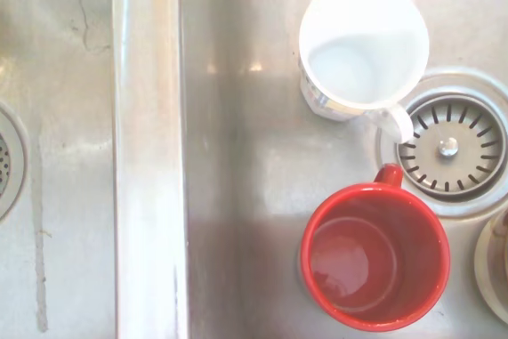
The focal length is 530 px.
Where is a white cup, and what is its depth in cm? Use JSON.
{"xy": [363, 55], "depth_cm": 41.6}
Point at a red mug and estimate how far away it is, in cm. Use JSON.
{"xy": [374, 258], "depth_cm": 42.6}
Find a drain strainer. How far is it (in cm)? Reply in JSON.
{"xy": [450, 147], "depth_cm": 43.3}
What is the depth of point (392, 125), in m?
0.370
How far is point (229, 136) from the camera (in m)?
0.429
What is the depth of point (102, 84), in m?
0.435
